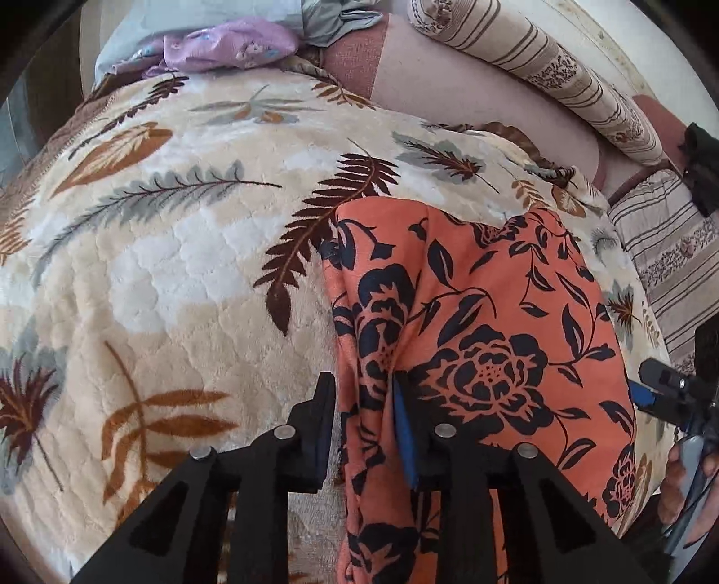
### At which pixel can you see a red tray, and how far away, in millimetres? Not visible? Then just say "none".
none

### Please determine how far apart the blanket at (180, 279) and the surface at (135, 338) are. Measure in millimetres. Not visible? Then just say "none".
Roughly 48 millimetres.

### I need to know if the surface at (446, 257) is closer than 100 millimetres to the camera.
No.

